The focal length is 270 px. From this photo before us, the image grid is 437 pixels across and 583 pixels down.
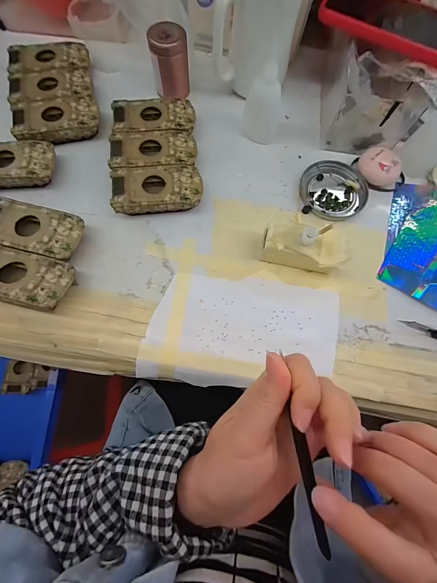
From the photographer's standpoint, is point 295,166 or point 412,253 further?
point 295,166

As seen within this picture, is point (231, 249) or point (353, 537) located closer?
point (353, 537)

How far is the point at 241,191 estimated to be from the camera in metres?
0.320

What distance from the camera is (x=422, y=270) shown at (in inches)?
11.41

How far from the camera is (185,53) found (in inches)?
12.69

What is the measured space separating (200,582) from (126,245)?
283 millimetres

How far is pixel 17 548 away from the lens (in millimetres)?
208

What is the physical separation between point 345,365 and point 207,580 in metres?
0.196

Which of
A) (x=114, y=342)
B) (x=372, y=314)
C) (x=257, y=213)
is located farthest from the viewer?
(x=257, y=213)

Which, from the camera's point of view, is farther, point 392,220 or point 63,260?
point 392,220

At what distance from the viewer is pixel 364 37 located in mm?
313

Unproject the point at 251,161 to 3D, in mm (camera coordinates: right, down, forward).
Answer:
(41, -162, 334)

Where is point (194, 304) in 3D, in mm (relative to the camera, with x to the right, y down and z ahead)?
(-24, 13, 273)

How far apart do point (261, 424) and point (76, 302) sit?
20.6 centimetres

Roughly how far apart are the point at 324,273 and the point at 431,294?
4.37 inches

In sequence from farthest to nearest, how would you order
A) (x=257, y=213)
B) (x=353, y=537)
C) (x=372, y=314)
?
(x=257, y=213)
(x=372, y=314)
(x=353, y=537)

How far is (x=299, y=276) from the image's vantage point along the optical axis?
0.289 metres

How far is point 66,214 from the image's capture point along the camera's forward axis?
0.277 metres

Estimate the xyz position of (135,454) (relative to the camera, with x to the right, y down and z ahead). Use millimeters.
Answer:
(-63, 123, 202)

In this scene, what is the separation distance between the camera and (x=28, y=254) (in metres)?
0.260

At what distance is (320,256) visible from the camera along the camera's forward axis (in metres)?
0.260

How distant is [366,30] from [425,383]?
39.4cm

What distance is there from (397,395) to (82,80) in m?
0.506
